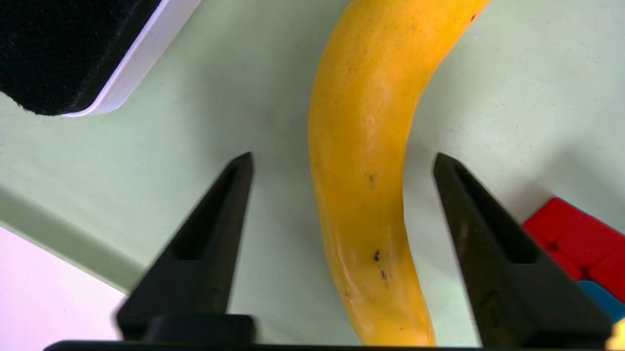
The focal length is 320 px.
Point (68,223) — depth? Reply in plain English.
Looking through the camera, point (68,223) is about 5.8 inches away.
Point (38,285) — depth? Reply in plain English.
Looking through the camera, point (38,285) is about 6.3 inches away.
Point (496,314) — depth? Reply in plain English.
Looking through the camera, point (496,314) is about 3.0 inches away.
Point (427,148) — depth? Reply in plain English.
Looking through the camera, point (427,148) is about 5.4 inches away.
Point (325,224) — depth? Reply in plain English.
Looking through the camera, point (325,224) is about 4.3 inches away.
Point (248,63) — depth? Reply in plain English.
Looking through the camera, point (248,63) is about 4.9 inches away.
